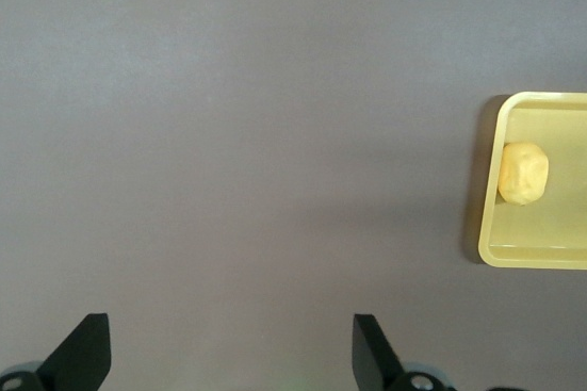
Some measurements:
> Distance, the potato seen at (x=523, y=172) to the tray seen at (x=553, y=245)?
Around 6.3 inches.
